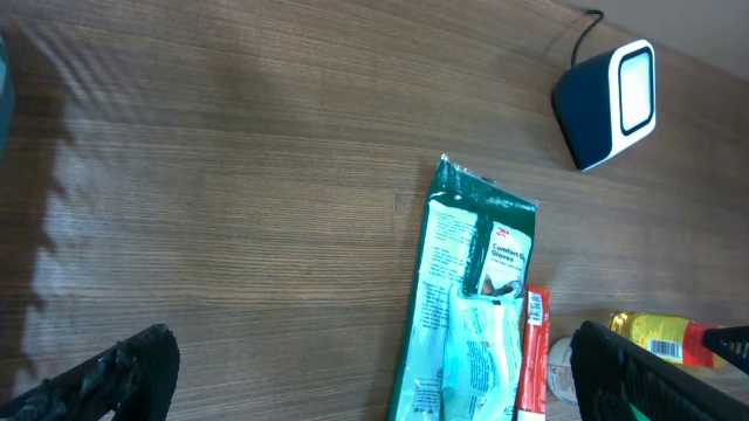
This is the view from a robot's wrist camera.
Operator: Would the left-right distance between the yellow bottle at (670, 335) and the teal foil pouch at (480, 220) start shrinking if the yellow bottle at (670, 335) rolled toward the left of the picture?
Robot: Yes.
Operator: Viewing the camera frame through a mirror by mistake, on which side of the gripper would the teal foil pouch at (480, 220) seem to be, right or left?
Robot: Left.
Operator: If a banner gradually covered the image from the top down, which of the yellow bottle at (670, 335) or the teal foil pouch at (480, 220) would be hidden first?
Robot: The teal foil pouch.
